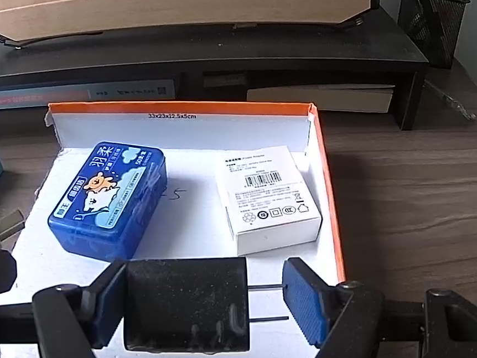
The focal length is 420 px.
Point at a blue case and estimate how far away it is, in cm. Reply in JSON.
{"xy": [99, 219], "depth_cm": 26.0}
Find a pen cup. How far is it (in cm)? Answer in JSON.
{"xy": [428, 19], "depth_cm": 42.2}
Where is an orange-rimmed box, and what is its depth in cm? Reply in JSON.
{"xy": [195, 134], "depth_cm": 34.2}
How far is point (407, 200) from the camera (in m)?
0.301
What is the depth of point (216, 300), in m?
0.124
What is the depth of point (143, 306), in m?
0.123
